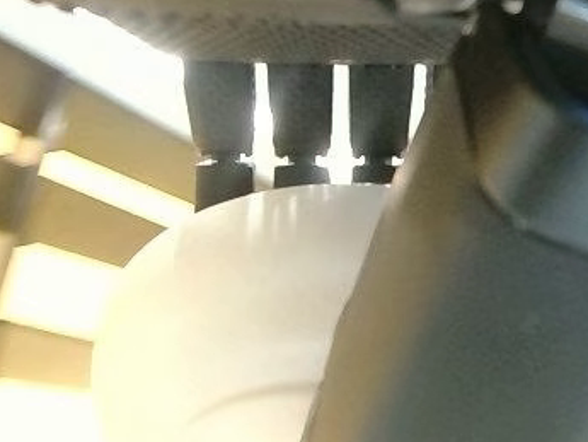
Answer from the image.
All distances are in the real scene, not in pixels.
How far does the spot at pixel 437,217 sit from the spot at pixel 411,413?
approx. 2.6 cm

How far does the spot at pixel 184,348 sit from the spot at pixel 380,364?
approx. 5.4 cm

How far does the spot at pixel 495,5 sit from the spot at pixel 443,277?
approx. 3.4 cm

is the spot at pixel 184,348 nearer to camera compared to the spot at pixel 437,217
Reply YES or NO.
NO

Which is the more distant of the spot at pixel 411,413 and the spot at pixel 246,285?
the spot at pixel 246,285

